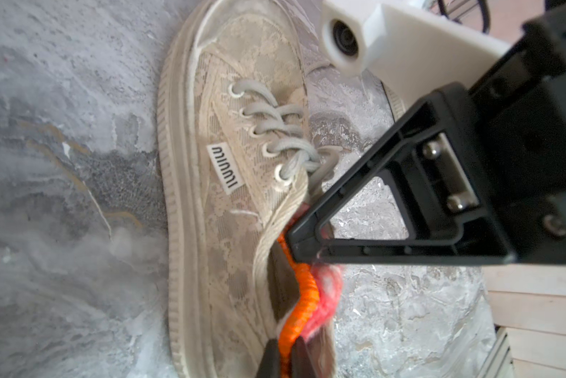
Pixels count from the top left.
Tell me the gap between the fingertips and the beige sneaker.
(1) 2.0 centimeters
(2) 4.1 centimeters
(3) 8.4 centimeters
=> 3
